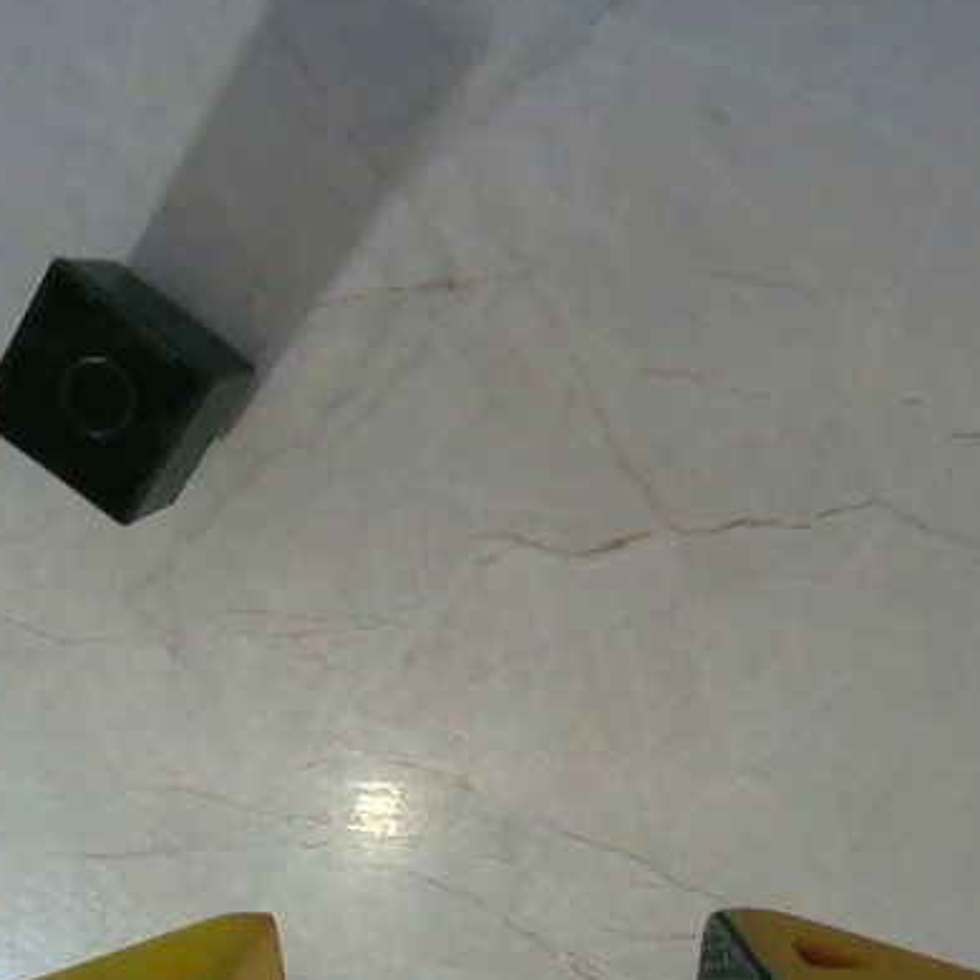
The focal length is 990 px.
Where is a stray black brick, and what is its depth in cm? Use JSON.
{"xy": [109, 386], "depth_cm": 16.1}
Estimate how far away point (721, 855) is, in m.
0.19
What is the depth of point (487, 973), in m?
0.21
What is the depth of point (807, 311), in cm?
16.2
